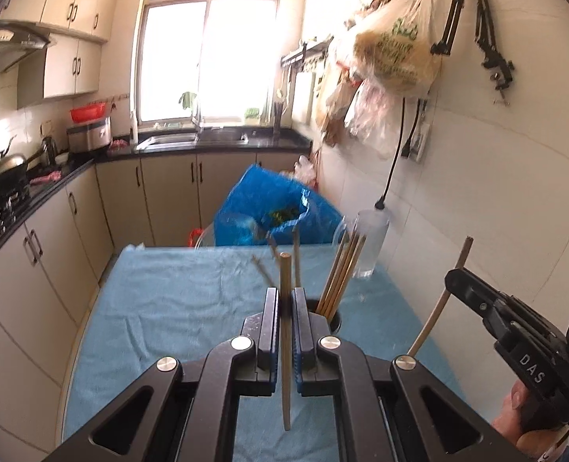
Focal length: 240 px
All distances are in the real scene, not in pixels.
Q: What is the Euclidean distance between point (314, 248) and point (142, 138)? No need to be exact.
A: about 168 cm
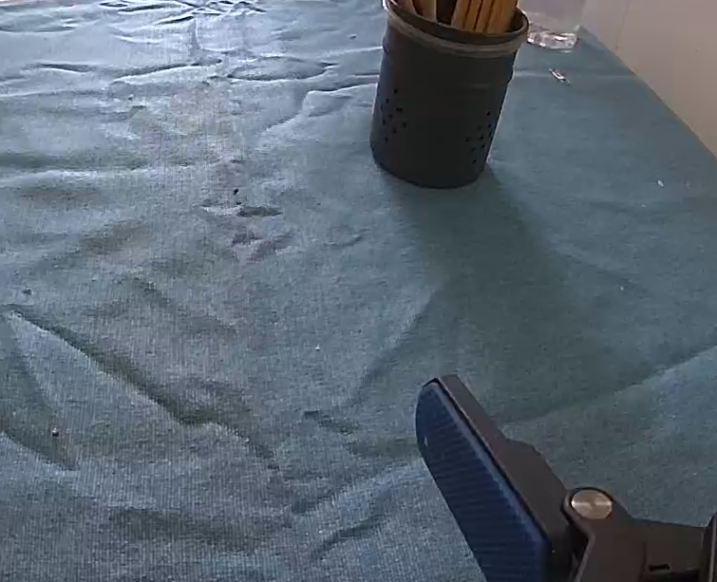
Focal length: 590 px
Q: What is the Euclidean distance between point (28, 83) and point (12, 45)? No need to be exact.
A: about 9 cm
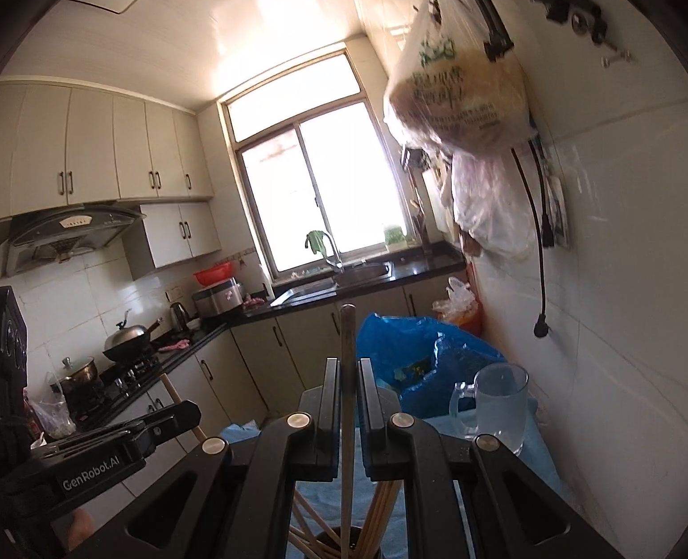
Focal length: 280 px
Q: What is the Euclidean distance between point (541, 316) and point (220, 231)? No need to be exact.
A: about 219 cm
